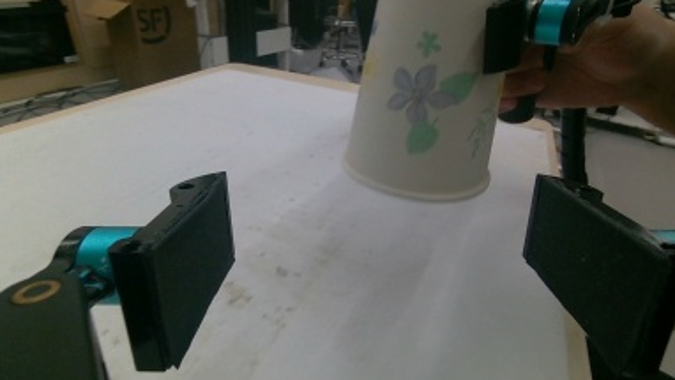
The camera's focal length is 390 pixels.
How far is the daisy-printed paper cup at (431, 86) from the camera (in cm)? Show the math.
True size ≈ 5.4 cm
Edges: (362, 78), (498, 95)
Apparent size = √((498 - 362)² + (95 - 78)²) = 137 px
Depth = focal length · true size / apparent size = 390 · 5.4 / 137 = 15.4 cm
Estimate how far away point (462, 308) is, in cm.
22.3
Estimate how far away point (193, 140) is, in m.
0.39
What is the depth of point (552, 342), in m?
0.21
